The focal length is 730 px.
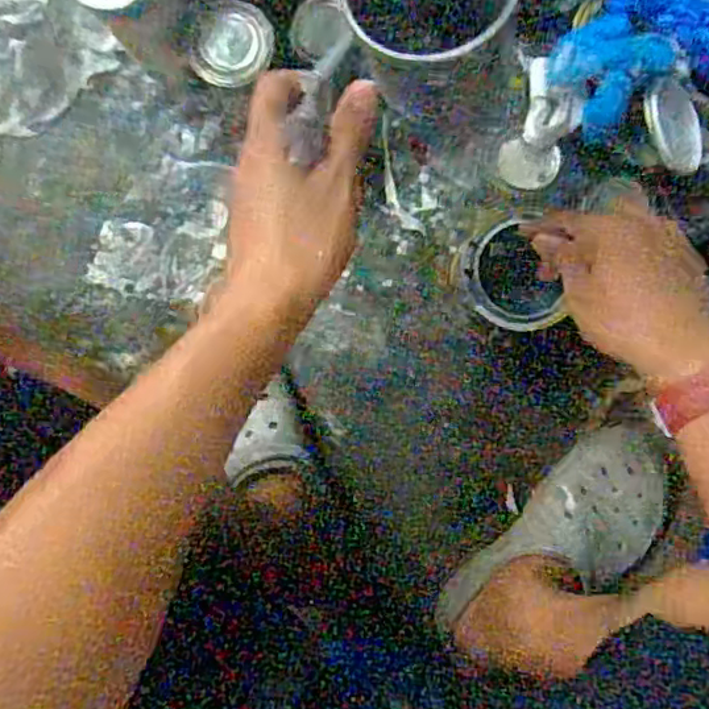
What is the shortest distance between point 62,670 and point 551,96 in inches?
23.00

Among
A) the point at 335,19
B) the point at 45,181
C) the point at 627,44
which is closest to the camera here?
the point at 627,44

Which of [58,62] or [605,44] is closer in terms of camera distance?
[605,44]

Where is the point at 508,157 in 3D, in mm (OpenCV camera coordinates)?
(148, -190, 695)

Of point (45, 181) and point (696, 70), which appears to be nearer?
point (696, 70)

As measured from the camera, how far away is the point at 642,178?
0.647 m

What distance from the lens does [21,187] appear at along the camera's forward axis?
2.526 ft

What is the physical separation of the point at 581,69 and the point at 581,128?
0.169 feet

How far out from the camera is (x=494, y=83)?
0.677m

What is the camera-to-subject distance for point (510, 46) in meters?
0.659

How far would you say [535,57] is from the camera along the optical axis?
651mm

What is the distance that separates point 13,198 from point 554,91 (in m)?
0.552

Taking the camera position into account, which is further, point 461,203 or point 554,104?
point 461,203

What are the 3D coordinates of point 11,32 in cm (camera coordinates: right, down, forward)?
(-32.0, -30.2, 69.3)

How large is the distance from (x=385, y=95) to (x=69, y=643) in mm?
564

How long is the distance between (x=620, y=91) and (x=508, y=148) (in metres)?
0.111

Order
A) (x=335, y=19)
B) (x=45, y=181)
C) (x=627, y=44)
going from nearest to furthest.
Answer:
(x=627, y=44) < (x=335, y=19) < (x=45, y=181)

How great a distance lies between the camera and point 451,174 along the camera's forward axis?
0.725 m

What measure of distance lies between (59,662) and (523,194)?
558 millimetres

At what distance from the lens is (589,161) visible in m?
0.667

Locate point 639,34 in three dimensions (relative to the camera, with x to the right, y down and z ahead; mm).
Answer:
(252, -282, 628)

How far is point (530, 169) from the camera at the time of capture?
27.19 inches

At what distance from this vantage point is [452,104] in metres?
0.700
